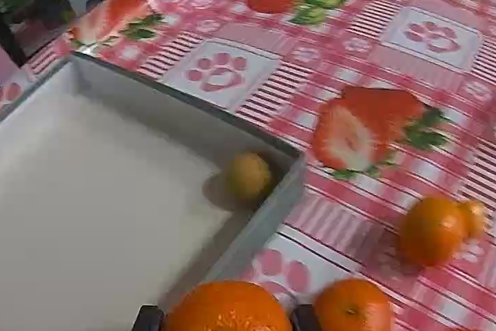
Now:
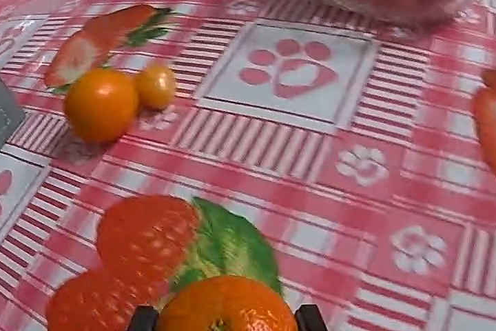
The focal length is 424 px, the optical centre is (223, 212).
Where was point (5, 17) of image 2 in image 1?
[208, 35]
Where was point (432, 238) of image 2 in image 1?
out of view
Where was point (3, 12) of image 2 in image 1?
[200, 25]
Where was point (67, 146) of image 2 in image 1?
[377, 254]
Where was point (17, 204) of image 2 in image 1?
hidden
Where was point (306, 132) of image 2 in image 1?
out of view
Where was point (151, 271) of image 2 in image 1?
out of view
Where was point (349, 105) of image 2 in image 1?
out of view
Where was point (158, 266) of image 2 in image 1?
out of view
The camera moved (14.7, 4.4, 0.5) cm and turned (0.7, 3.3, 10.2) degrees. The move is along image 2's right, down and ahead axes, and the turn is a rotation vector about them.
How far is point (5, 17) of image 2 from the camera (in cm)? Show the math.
In image 1: (208, 35)
Lens distortion: too large to triangulate
Estimated depth ≈ 32.7 cm
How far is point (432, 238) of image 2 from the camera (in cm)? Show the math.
In image 1: out of view, so can't triangulate
Estimated depth ≈ 13.3 cm
